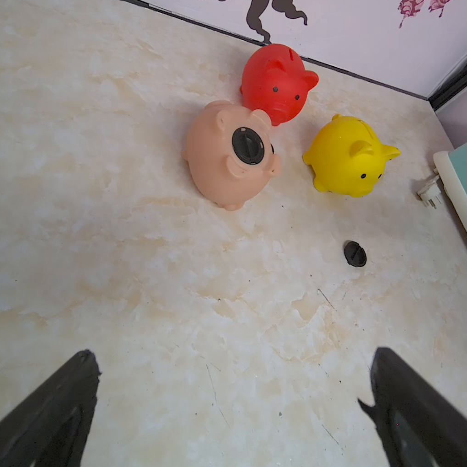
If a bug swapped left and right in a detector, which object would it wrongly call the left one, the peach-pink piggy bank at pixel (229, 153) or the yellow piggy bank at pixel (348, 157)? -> the yellow piggy bank
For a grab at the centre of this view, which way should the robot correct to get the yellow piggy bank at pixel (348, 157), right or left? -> right
